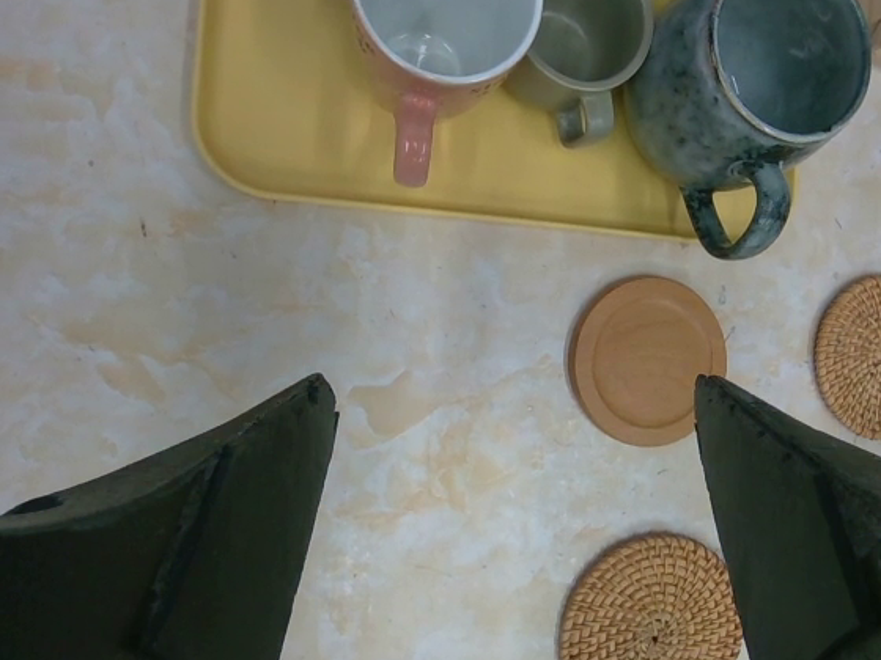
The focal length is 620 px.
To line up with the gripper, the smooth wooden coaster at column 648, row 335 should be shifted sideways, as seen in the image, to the left.
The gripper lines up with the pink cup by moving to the left.
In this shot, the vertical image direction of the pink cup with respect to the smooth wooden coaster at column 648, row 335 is up.
